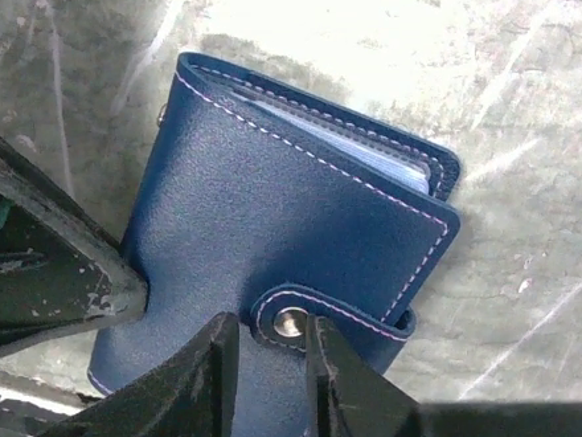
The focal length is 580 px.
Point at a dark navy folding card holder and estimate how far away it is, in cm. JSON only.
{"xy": [292, 224], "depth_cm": 14.2}
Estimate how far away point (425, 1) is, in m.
0.130
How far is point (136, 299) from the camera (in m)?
0.158
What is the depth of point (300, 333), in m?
0.152
